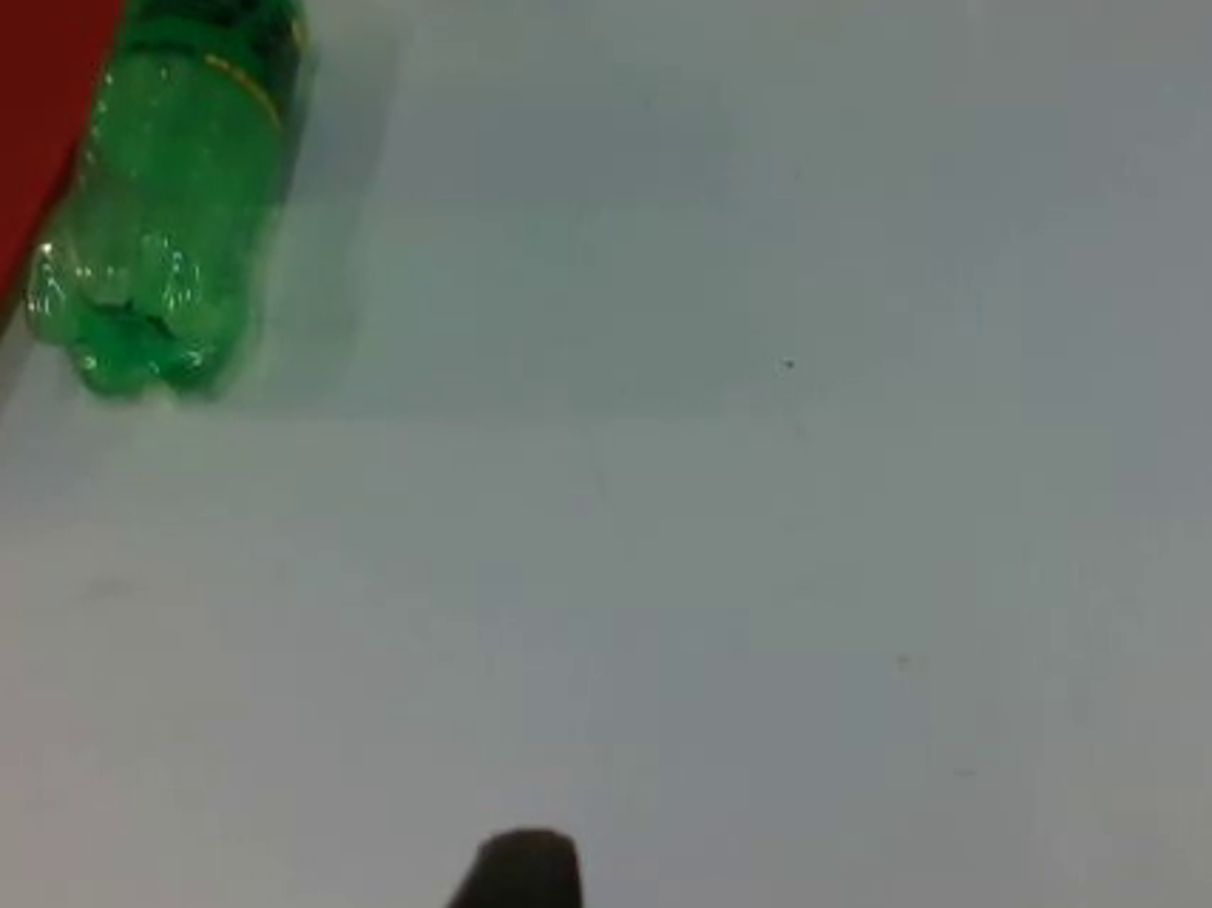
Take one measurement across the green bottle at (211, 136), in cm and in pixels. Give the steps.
Physical size ≈ 6.2 cm
Edges: (92, 109), (286, 153)
Size in the image = √((286 − 92)² + (153 − 109)²) = 199 px
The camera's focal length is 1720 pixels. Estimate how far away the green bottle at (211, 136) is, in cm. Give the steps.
Distance = focal length × physical size / size in the image = 1720 × 6.2 / 199 = 53.6 cm
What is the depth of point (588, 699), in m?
0.458
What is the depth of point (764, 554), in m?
0.488
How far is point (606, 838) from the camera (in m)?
0.431
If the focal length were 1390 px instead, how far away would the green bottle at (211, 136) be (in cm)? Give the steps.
Distance = focal length × physical size / size in the image = 1390 × 6.2 / 199 = 43.3 cm
